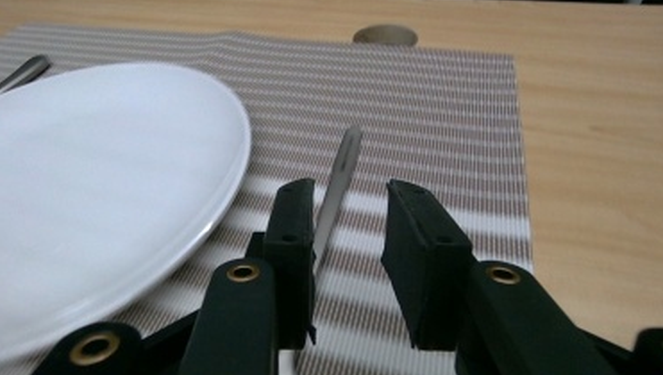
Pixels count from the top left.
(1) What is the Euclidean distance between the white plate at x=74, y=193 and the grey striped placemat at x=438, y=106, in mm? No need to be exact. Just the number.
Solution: 210
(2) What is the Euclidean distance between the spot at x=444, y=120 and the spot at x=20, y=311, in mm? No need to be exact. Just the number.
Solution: 224
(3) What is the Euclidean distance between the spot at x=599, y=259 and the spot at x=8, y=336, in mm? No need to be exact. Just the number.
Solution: 231
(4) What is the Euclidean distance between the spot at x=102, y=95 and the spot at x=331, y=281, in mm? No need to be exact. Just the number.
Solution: 204
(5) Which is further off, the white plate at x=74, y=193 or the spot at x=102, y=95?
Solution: spot at x=102, y=95
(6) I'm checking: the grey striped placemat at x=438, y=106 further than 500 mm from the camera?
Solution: no
